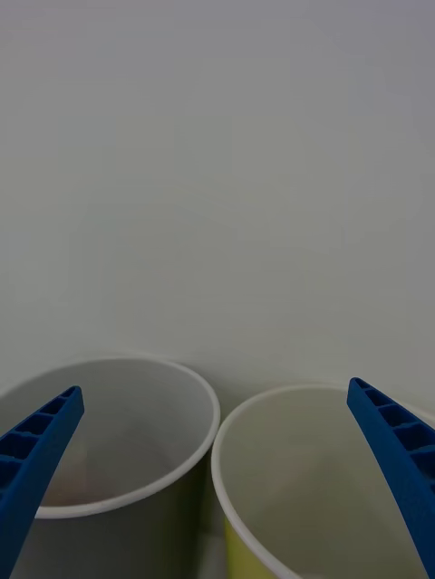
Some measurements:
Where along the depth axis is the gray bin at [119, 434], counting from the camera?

Depth: 42 cm.

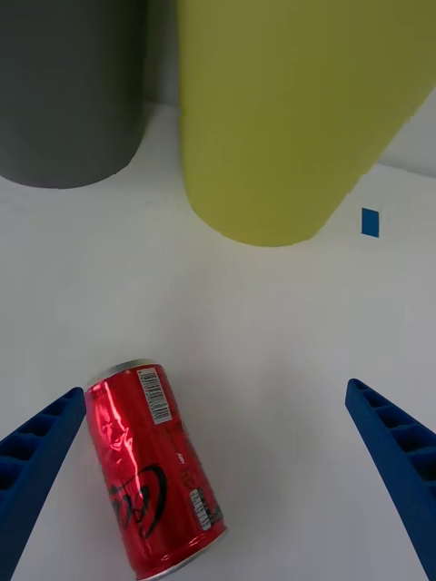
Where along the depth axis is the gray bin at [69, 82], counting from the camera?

Depth: 24 cm.

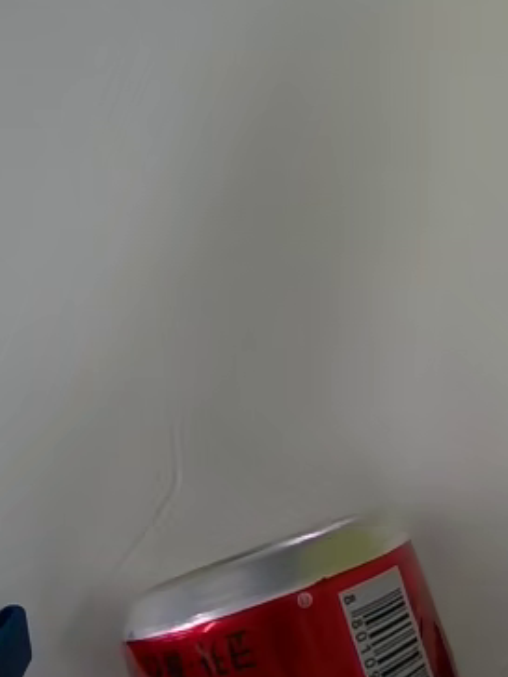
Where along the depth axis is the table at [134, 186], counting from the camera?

Depth: 17 cm.

